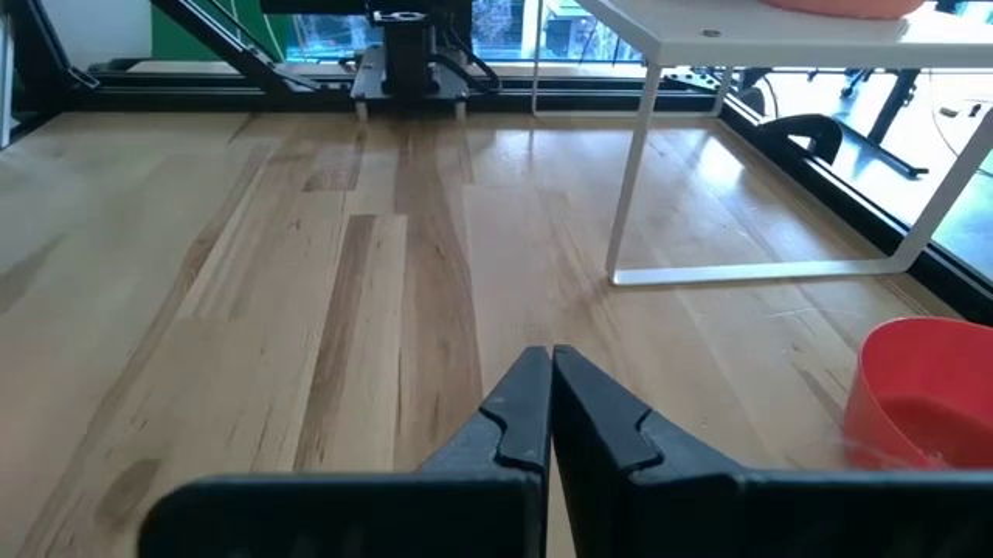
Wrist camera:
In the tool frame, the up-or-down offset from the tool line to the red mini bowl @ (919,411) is 0.099 m down.
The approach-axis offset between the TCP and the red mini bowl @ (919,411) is 0.124 m.
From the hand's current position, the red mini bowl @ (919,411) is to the right.
